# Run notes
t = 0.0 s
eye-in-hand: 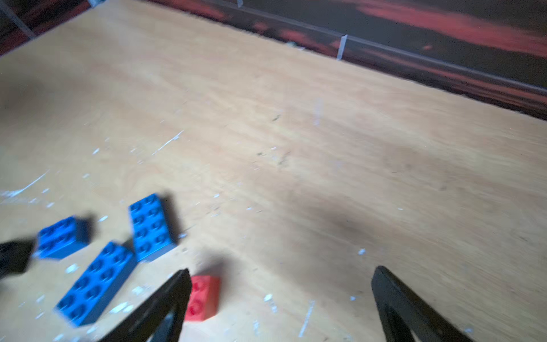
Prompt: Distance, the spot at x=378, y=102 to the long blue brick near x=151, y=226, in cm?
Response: 36.6 centimetres

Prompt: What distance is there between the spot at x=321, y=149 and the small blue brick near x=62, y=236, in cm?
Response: 31.7 centimetres

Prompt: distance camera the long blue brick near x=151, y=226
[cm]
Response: 20.4 centimetres

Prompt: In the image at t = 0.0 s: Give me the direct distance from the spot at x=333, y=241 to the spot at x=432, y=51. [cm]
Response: 31.4 centimetres

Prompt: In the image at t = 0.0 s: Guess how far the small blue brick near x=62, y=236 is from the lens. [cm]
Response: 20.3 centimetres

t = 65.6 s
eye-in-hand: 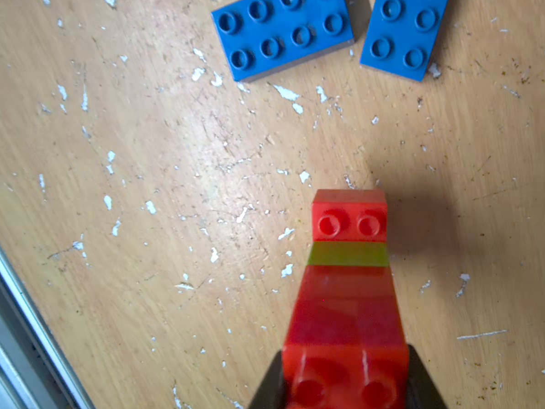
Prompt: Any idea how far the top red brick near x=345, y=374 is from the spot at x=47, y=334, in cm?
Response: 31.7 centimetres

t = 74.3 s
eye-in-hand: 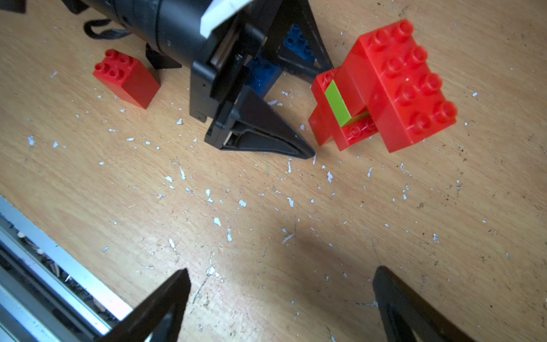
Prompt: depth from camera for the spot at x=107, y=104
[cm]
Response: 21.7 centimetres

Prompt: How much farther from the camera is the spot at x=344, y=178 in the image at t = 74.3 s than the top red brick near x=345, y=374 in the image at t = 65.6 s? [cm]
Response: 13.7 centimetres

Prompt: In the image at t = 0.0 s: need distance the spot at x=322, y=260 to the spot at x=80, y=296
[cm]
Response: 23.8 centimetres

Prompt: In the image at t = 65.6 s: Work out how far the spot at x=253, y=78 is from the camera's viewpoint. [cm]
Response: 16.4 centimetres

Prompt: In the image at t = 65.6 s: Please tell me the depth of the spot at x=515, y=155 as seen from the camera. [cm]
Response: 14.2 centimetres

